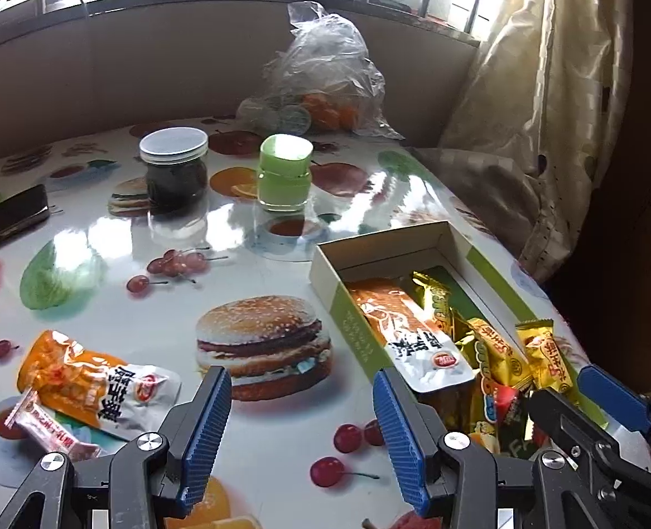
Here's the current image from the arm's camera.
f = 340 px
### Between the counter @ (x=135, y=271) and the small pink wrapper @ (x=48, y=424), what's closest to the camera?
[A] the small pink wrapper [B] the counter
[A] the small pink wrapper

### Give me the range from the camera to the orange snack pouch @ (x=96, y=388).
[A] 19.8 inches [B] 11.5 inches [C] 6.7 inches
[C] 6.7 inches

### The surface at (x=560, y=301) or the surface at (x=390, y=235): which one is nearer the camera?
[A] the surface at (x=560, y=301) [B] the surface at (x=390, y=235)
[B] the surface at (x=390, y=235)

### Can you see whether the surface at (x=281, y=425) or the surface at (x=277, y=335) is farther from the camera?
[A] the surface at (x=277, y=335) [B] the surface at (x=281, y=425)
[A] the surface at (x=277, y=335)

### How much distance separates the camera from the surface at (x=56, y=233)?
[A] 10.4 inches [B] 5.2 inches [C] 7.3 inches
[A] 10.4 inches

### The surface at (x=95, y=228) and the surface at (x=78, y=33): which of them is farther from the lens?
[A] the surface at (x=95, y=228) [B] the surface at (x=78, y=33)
[B] the surface at (x=78, y=33)

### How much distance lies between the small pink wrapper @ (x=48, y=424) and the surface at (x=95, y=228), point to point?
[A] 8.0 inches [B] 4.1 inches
[A] 8.0 inches

